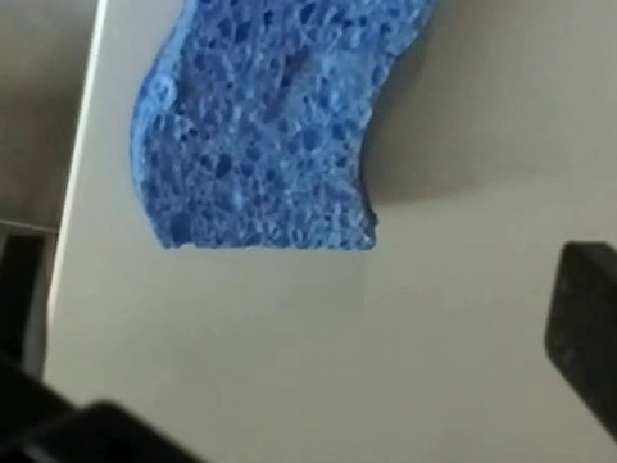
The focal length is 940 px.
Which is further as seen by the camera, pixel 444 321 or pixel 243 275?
pixel 444 321

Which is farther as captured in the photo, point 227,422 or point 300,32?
point 227,422

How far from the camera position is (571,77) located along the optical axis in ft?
0.90

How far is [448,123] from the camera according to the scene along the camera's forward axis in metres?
0.28

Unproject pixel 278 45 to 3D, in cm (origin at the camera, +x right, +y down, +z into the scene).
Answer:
(-0.8, -4.7, 23.9)

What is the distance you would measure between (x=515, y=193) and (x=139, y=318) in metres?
0.12

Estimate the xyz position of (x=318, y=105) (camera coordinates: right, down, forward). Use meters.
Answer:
(0.002, -0.033, 0.248)

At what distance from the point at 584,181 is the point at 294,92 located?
0.10 meters

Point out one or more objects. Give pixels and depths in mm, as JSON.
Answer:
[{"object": "sponge", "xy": [295, 45], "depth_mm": 240}]

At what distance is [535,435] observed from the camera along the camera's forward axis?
352mm

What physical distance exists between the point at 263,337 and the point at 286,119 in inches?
3.54

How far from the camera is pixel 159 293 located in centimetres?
29.6

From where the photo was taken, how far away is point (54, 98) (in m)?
0.43

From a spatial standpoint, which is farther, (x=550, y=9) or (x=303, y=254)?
(x=303, y=254)

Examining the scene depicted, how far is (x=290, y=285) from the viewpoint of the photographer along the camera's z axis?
301 mm

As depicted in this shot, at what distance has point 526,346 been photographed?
327 mm

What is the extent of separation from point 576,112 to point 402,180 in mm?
50

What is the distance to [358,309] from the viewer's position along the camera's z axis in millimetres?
309
